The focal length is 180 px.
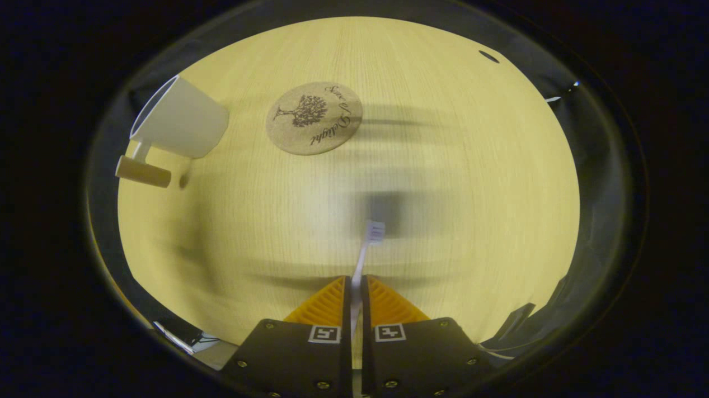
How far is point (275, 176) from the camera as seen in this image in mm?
146

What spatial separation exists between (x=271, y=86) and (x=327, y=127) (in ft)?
0.355

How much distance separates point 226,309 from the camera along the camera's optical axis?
0.131m

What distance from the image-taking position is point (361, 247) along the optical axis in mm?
141

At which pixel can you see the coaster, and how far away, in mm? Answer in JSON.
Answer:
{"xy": [314, 117], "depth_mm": 146}

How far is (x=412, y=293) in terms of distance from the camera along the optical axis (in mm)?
136

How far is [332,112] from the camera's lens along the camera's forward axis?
14.7 cm

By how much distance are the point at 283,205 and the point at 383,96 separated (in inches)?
6.06

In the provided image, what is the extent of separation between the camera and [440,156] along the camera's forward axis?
0.149 metres

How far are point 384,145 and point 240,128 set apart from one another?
0.500 feet

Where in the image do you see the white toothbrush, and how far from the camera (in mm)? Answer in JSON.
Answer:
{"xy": [375, 232], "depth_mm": 142}

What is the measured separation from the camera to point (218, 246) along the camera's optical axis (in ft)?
0.455

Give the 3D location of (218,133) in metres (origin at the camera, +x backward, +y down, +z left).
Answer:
(-0.144, -0.083, 0.150)

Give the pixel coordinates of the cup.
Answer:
(181, 124)

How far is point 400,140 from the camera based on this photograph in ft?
0.492

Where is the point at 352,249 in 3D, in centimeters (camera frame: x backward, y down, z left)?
(-14.1, 4.6, 0.1)

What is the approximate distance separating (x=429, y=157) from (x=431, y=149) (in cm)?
1.0
